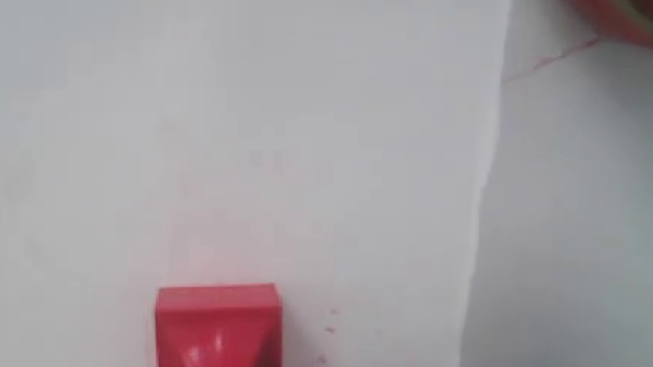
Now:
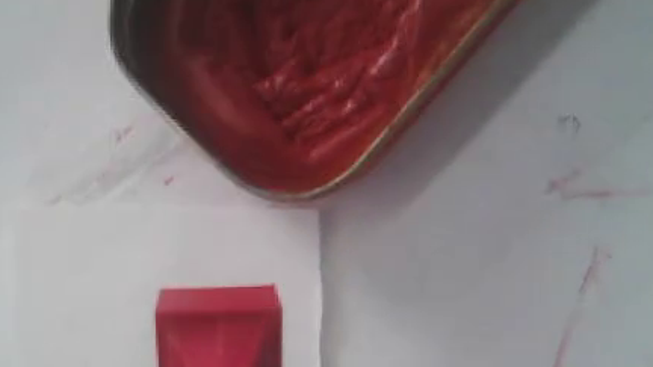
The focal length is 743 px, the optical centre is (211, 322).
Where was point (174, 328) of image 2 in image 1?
moved
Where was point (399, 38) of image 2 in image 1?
out of view
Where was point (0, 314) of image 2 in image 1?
[136, 131]
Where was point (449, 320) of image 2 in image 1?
out of view
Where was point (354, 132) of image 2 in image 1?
out of view
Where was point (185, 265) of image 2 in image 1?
[452, 111]
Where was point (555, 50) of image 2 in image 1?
out of view
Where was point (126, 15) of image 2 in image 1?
out of view
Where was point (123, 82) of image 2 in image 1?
out of view
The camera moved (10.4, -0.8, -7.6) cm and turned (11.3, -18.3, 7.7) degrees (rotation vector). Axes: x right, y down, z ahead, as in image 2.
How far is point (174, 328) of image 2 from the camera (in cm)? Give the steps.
Match in image 1: it moved, so can't triangulate
Depth by eye ≈ 11.2 cm
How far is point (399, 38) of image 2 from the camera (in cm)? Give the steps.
Match in image 1: out of view, so can't triangulate
Depth by eye ≈ 18.6 cm
